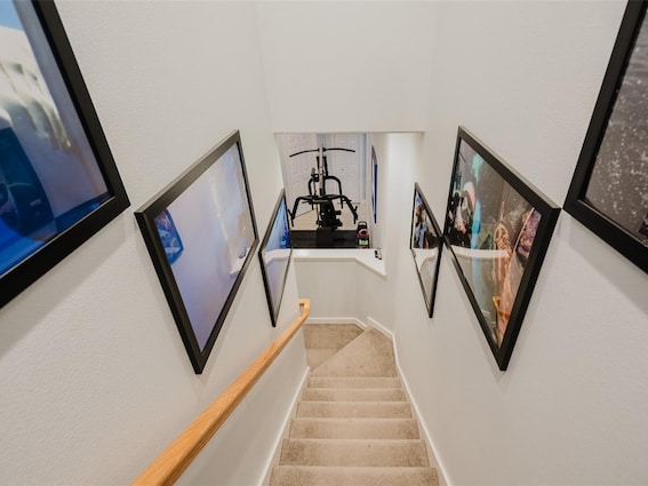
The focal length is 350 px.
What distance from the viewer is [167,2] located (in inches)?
40.3

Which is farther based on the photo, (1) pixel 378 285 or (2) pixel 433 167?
(1) pixel 378 285

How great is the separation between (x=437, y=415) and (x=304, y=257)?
3080mm

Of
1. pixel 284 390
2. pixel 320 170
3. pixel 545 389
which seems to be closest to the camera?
pixel 545 389

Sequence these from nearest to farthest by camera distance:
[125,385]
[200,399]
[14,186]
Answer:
[14,186], [125,385], [200,399]

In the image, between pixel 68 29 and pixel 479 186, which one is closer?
pixel 68 29

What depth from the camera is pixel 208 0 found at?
134cm

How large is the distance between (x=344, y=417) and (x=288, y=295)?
3.80 feet

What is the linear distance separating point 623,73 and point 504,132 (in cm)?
55

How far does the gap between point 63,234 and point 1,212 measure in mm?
121

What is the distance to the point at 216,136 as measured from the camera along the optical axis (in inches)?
55.1

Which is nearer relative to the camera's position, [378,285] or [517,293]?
[517,293]

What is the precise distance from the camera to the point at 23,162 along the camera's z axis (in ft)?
1.73

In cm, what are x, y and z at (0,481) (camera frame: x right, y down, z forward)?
(-48, 36, 51)

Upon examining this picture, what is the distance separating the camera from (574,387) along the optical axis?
2.75 ft

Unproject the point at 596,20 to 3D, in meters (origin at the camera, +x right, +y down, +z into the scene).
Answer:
(0.56, -0.46, 0.73)

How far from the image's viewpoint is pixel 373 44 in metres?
2.24

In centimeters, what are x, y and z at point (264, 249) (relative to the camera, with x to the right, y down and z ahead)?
(-35, 4, 206)

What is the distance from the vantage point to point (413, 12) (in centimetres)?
213

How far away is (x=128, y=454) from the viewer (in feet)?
2.72

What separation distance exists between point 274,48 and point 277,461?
2.74 meters

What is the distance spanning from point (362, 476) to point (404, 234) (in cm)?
197

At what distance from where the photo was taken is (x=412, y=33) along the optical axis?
220cm
